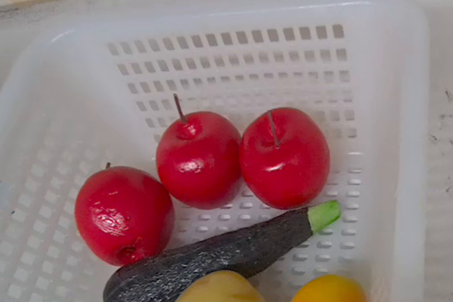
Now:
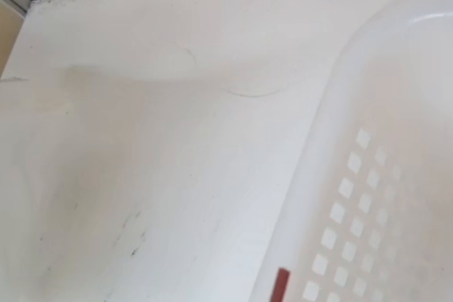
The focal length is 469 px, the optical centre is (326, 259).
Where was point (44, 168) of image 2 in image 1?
out of view
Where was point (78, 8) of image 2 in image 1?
out of view
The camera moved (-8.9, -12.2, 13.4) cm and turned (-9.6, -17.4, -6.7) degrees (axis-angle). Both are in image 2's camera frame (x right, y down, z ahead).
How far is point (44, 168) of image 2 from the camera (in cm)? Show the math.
Match in image 1: out of view, so can't triangulate
Estimated depth ≈ 45.8 cm
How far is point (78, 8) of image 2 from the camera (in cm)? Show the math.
Match in image 1: out of view, so can't triangulate
Estimated depth ≈ 52.4 cm
